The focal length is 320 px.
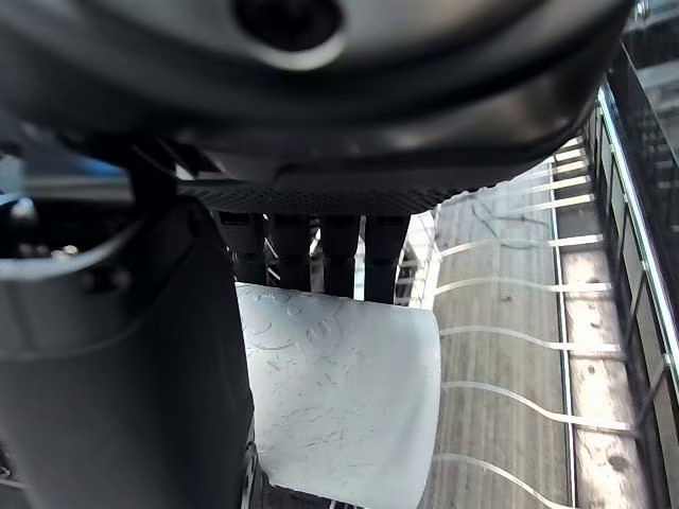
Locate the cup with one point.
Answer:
(341,398)

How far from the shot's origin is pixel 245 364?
0.071 meters

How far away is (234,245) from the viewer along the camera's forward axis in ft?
0.385

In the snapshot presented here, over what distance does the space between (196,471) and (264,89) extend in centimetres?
6.8

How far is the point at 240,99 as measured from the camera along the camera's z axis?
0.047 metres

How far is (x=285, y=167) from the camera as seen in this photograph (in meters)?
0.057

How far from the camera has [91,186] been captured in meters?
0.047

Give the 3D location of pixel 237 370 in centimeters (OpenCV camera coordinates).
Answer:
(-2.1, 2.2, 6.8)

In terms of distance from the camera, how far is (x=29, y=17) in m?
0.038

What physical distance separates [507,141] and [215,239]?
55 mm

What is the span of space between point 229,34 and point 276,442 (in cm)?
9.1

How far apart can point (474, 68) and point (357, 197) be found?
0.033 metres

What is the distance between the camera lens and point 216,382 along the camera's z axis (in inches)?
2.45

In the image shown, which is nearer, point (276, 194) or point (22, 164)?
point (22, 164)

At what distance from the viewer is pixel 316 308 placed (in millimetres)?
106

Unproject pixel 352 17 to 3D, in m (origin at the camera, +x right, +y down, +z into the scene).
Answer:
(0.002, -0.032, 0.041)

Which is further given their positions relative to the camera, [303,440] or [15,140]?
[303,440]
